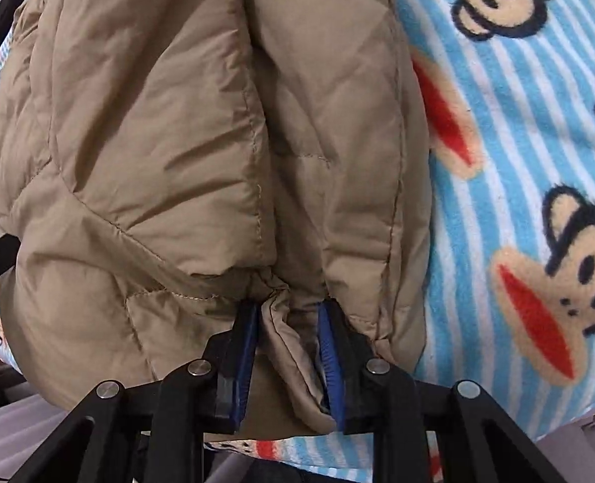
Input: how far away is the spot at pixel (431, 159) from the camera in this shot
[millimetres] No need to be exact. Answer in JSON.
Output: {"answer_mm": 122}
Input: What's the depth of the spot at pixel (119, 310) in this frame? [millimetres] No need to be exact. Answer in JSON.
Output: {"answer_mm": 118}
Input: Would the spot at pixel (287, 339) be more than 50 millimeters from the camera in this shot? Answer in JSON.
Output: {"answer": true}
Input: What distance is the spot at pixel (448, 258) from the camera at? [millimetres] No need to be exact. Answer in JSON.
Output: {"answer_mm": 119}
